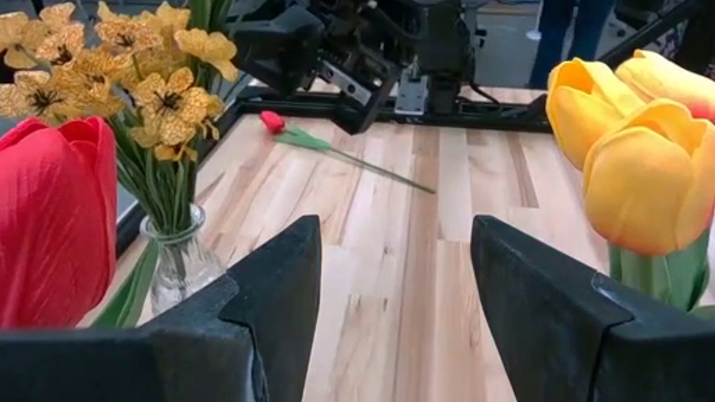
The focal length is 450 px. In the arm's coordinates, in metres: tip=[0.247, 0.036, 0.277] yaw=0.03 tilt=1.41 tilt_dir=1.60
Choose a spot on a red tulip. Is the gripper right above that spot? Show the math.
Red tulip: pixel (18, 253)
Spot straight below the gripper: below the image
Error right in the image ≈ -0.071 m
Error up in the image ≈ -0.025 m (as if seen from straight overhead; perspective puts the point's pixel above the landing spot)
Image right, in the arm's axes = (cos(yaw), sin(yaw)) = (cos(0.03), sin(0.03)) = (1.000, 0.030)
Image up, in the arm's axes = (-sin(yaw), cos(yaw)) = (-0.030, 1.000)
Move = error right × image right + error up × image up = -0.071 × (1.000, 0.030) + (-0.025) × (-0.030, 1.000) = (-0.070, -0.027) m
New position = tip + move = (0.247, 0.036) + (-0.070, -0.027) = (0.177, 0.009) m
Length of the move = √((-0.070)² + (-0.027)²) = 0.075 m
Lined up (within 0.02 m)? 0.075 ≥ 0.02, so no
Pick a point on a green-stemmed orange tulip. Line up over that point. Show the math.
Green-stemmed orange tulip: pixel (654, 163)
Spot straight below the gripper: below the image
Error right in the image ≈ 0.058 m
Error up in the image ≈ 0.003 m
Image right, in the arm's axes = (cos(yaw), sin(yaw)) = (cos(0.03), sin(0.03)) = (1.000, 0.030)
Image up, in the arm's axes = (-sin(yaw), cos(yaw)) = (-0.030, 1.000)
Move = error right × image right + error up × image up = 0.058 × (1.000, 0.030) + 0.003 × (-0.030, 1.000) = (0.058, 0.005) m
New position = tip + move = (0.247, 0.036) + (0.058, 0.005) = (0.305, 0.041) m
Length of the move = √(0.058² + 0.005²) = 0.058 m
Lined up already (within 0.02 m)? 0.058 ≥ 0.02, so no
